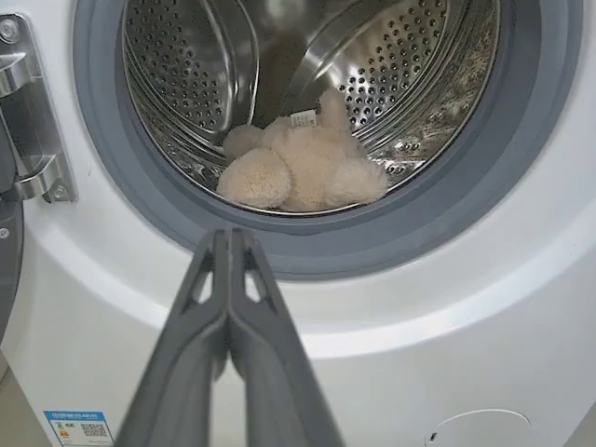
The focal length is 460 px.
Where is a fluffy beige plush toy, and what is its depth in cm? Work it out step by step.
Pixel: (299, 169)
Endpoints: (225, 197), (359, 141)
Apparent size = √((359 - 225)² + (197 - 141)²) = 145 px
Actual size ≈ 16.2 cm
Distance = focal length · actual size / apparent size = 460 · 16.2 / 145 = 51.4 cm
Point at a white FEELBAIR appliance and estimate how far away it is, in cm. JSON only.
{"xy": [472, 289], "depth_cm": 40.9}
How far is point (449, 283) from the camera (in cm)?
40.8
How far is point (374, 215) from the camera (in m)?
0.442
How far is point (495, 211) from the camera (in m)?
0.366
